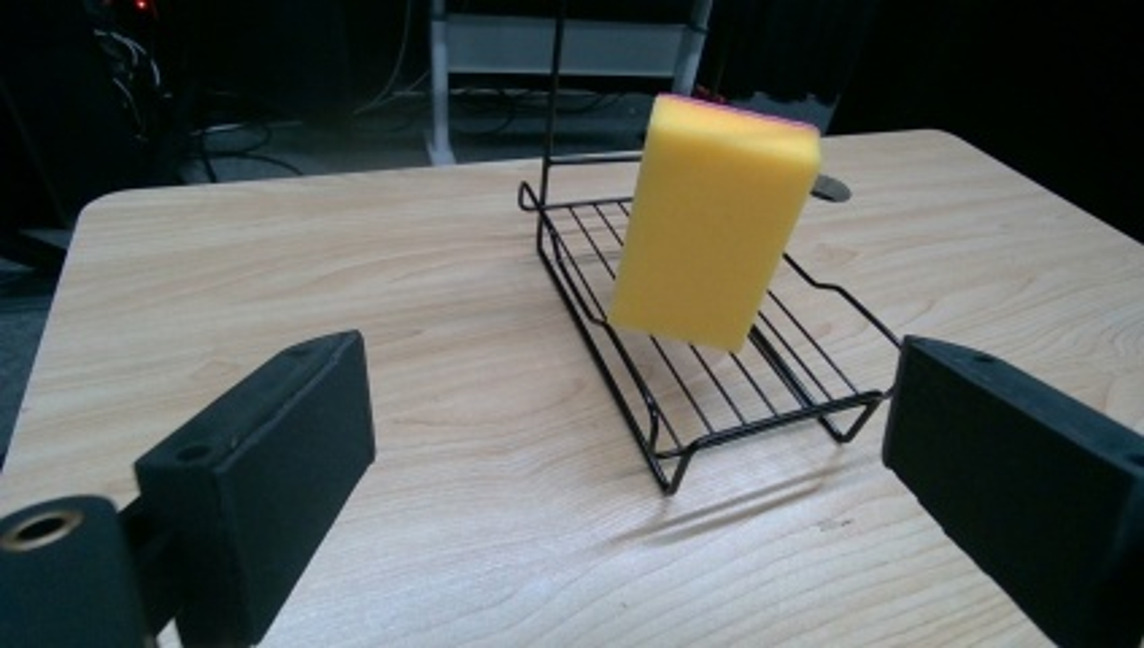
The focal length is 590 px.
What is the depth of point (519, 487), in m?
0.267
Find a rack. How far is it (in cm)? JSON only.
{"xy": [700, 398], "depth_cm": 32.1}
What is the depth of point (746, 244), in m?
0.253
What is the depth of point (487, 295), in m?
0.357
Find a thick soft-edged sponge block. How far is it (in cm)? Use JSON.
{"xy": [729, 168], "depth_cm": 23.3}
